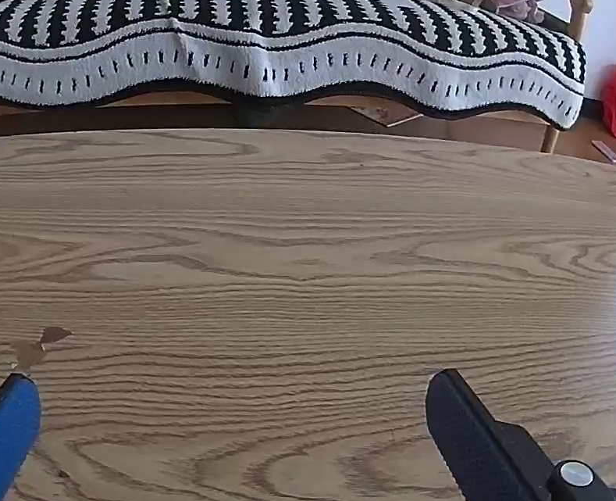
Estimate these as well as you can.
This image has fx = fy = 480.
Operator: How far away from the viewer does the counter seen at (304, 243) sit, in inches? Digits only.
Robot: 14.4
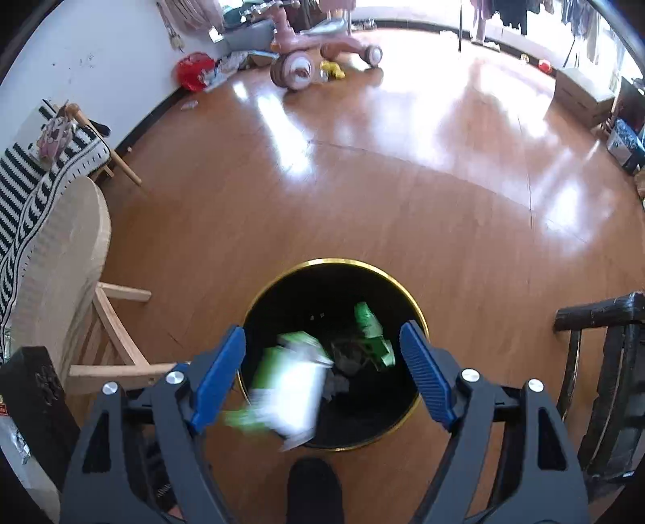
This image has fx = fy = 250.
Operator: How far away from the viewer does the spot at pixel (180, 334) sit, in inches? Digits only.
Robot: 23.8
